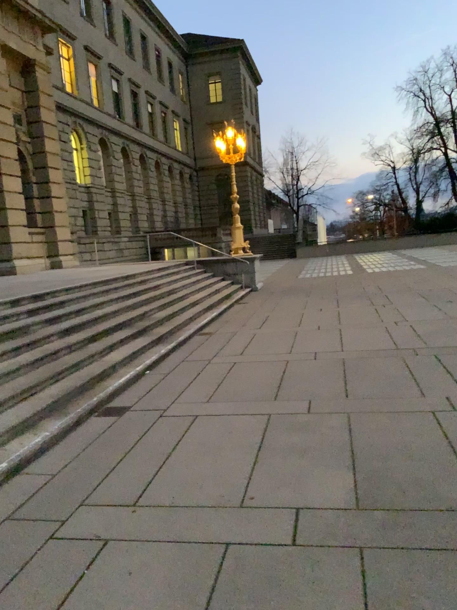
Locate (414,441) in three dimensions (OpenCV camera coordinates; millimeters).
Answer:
(1464, 1117, 3973)

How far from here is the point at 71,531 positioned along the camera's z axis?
315 centimetres

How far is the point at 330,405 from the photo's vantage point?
4918 millimetres

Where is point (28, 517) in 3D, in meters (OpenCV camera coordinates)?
(-1.32, 1.46, 3.37)

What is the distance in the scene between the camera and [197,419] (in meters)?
4.90

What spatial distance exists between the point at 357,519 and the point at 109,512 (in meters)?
1.59

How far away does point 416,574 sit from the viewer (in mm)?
2486

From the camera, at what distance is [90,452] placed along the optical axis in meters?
4.33

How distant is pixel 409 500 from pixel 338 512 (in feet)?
1.51

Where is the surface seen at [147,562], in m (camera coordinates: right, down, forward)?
(-0.44, 1.45, 2.79)

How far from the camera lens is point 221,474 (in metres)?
3.74

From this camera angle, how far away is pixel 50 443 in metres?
4.55

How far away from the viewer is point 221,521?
312 centimetres

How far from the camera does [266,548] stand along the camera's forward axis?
281 cm
